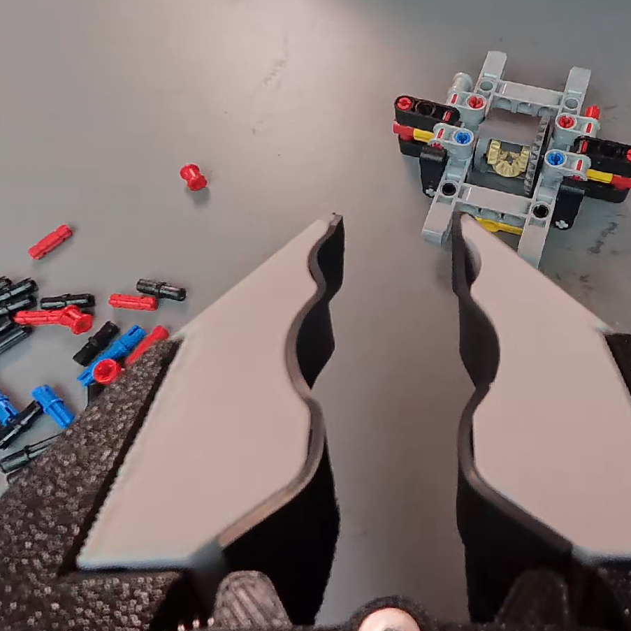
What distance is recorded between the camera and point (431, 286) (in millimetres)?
191

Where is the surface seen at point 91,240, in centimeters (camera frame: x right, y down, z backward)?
(-7.9, -3.0, -22.3)

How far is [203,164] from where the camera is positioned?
0.754 ft

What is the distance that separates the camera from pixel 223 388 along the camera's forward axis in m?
0.089

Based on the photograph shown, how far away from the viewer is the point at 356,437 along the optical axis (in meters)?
0.176

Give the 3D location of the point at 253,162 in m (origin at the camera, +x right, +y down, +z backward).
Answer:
(-0.022, -0.062, -0.226)

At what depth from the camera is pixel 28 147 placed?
0.812 feet

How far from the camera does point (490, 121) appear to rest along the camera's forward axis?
0.627 ft

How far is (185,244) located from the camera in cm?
21.5

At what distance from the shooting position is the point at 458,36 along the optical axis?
0.772ft

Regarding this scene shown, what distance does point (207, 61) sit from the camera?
0.829ft

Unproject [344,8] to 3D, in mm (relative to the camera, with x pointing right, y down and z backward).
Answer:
(15, -144, -254)
